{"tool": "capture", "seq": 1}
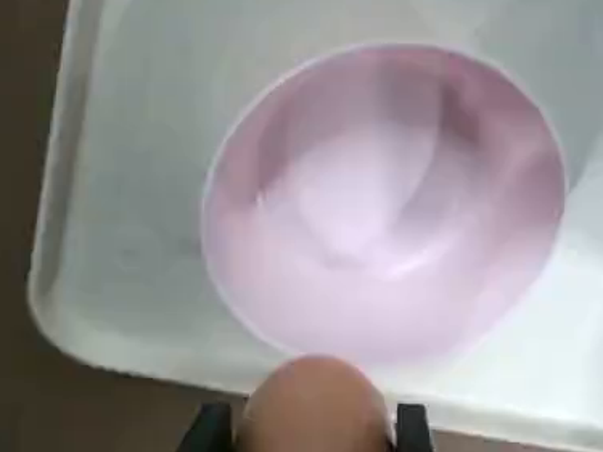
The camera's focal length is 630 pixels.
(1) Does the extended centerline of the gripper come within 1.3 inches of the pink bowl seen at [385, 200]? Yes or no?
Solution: no
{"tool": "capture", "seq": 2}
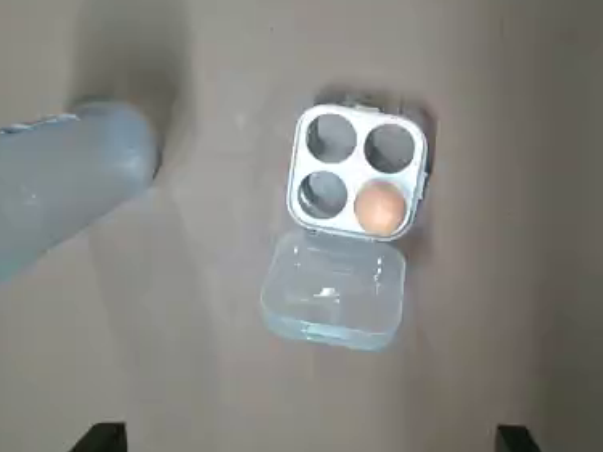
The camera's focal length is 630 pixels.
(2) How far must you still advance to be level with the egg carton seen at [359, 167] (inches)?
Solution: 14.0 inches
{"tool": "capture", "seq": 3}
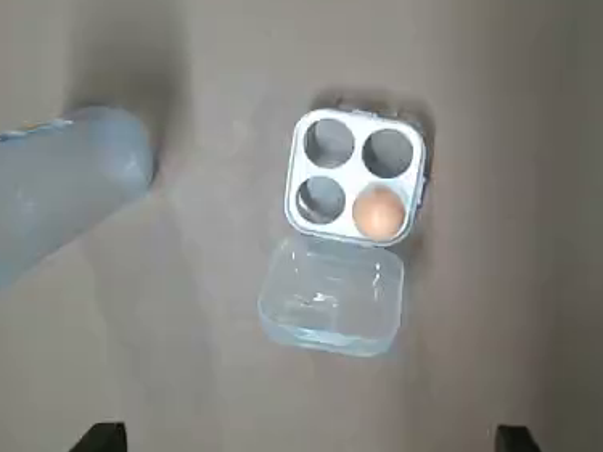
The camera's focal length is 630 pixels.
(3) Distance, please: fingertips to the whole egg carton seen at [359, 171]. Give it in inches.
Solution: 14.0 inches
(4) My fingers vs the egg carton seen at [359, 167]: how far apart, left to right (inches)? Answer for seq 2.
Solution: right 0.4 inches
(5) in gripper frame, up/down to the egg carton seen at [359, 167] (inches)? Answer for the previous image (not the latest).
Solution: up 2.3 inches
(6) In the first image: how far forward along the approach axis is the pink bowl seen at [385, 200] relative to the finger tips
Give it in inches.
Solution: 3.7 inches
